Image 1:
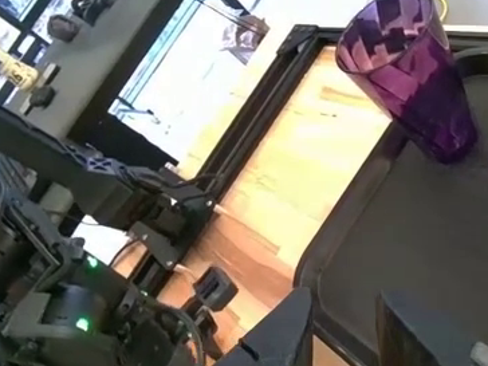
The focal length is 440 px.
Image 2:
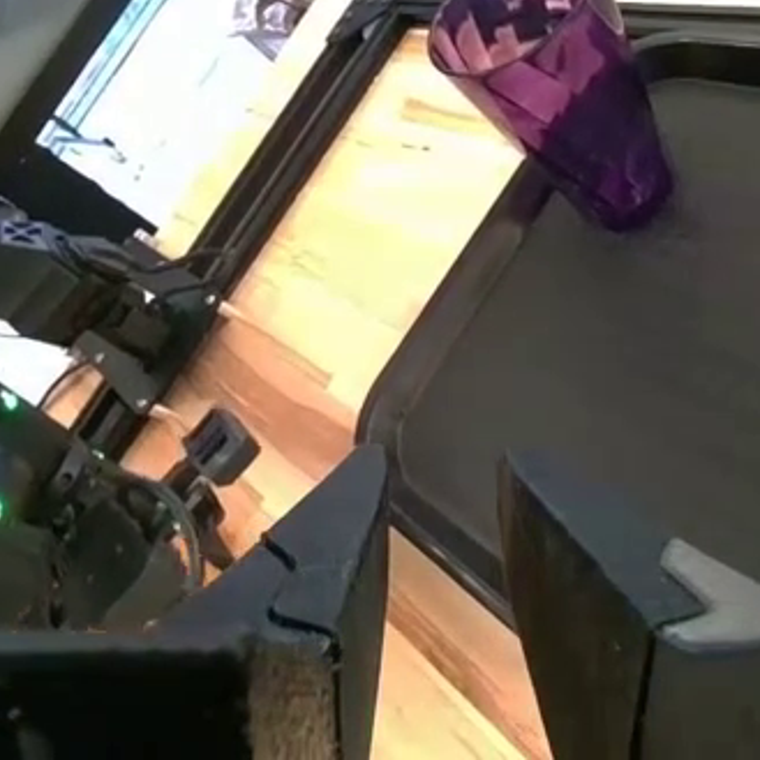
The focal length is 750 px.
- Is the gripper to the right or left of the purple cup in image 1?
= left
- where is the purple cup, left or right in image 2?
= right
